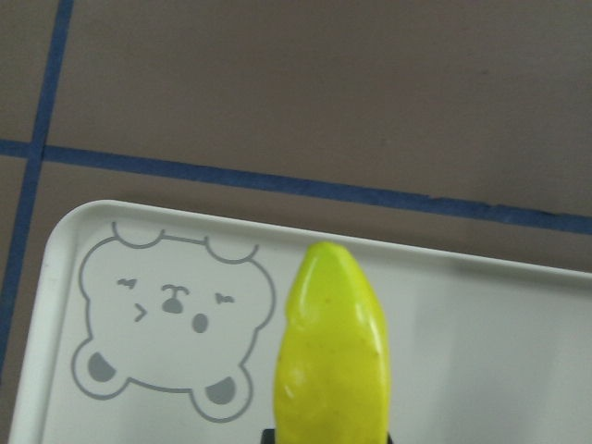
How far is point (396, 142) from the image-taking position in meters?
0.25

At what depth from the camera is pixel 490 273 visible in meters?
0.23

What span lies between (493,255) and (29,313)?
265 mm

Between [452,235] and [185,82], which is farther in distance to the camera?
[185,82]

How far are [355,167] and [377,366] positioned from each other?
0.14 meters

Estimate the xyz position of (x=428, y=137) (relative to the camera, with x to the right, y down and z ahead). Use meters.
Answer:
(0.075, -0.050, 0.245)

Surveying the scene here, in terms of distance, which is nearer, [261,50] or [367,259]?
[367,259]

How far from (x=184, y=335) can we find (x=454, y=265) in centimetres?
15.3

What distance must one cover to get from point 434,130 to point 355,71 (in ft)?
0.19

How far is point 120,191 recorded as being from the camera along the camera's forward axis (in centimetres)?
25.4

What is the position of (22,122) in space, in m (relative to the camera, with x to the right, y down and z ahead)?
(-0.168, -0.063, 0.263)

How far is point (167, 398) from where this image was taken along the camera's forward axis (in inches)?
9.28

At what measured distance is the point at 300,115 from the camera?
0.25 meters

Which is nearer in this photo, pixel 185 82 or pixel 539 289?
pixel 539 289

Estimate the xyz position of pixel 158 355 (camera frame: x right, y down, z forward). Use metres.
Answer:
(-0.076, 0.073, 0.239)

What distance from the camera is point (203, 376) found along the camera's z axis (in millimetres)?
236

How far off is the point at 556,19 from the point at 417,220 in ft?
0.47

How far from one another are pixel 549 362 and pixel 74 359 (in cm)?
25.8

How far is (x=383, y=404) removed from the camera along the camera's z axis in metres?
0.13

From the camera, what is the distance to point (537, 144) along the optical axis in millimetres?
241

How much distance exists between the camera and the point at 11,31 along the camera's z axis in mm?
271
